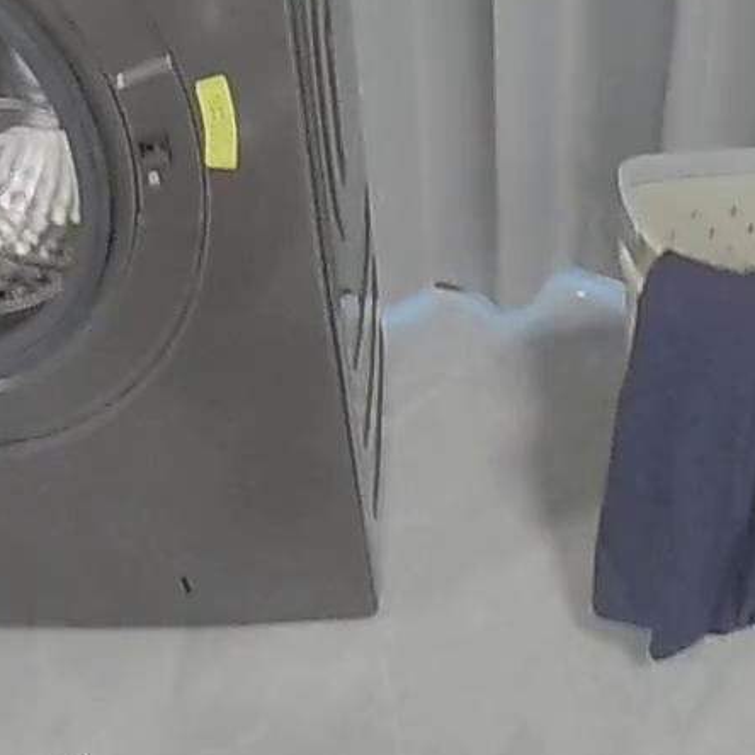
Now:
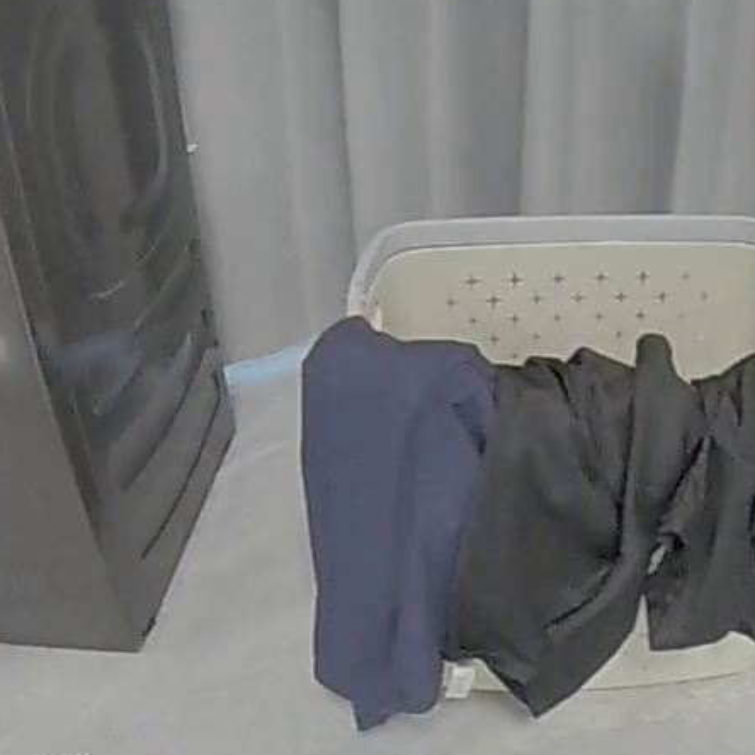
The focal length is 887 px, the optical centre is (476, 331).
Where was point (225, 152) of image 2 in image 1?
[361, 95]
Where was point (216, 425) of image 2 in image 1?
[382, 374]
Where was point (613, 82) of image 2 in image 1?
[744, 18]
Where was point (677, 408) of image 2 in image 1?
out of view
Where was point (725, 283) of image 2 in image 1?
out of view
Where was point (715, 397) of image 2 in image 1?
out of view
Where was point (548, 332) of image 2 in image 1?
out of view
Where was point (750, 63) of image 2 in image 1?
out of view
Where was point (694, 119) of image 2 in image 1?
out of view
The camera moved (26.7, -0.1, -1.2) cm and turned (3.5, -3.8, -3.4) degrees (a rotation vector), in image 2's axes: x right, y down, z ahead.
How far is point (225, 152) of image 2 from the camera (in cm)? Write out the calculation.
In image 1: (361, 95)
Lens distortion: too large to triangulate
Depth by eye ~ 110.5 cm
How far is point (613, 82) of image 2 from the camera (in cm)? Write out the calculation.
In image 1: (744, 18)
Lens distortion: too large to triangulate
Depth by eye ~ 109.3 cm
